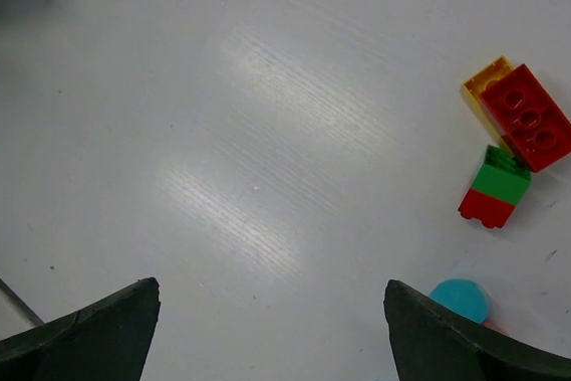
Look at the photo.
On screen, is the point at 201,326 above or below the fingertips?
below
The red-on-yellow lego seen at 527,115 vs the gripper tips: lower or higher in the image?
higher
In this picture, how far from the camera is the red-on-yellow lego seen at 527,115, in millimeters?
about 254 mm
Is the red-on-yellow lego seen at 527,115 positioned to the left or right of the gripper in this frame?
right
